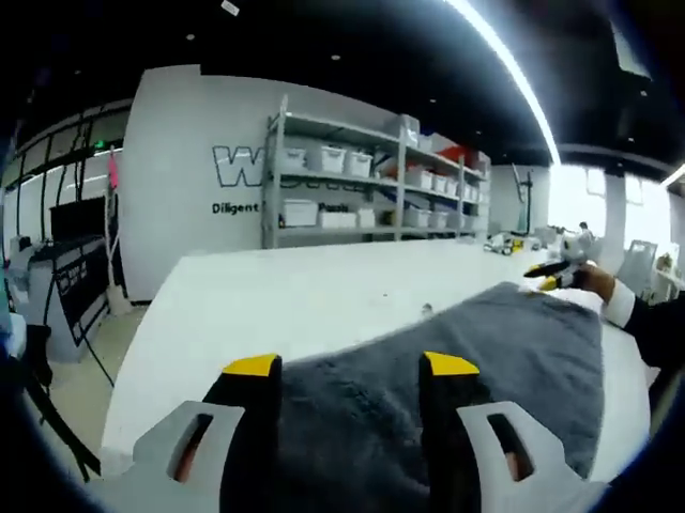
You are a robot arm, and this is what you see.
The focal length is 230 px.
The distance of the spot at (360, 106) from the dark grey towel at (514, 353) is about 3.47 m.
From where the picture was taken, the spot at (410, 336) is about 0.30 m away.
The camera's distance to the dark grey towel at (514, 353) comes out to 0.23 m.
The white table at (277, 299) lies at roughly 0.42 m from the camera.
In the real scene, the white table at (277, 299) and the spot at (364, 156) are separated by 2.17 m, point to point.
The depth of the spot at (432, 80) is 2.12 m.
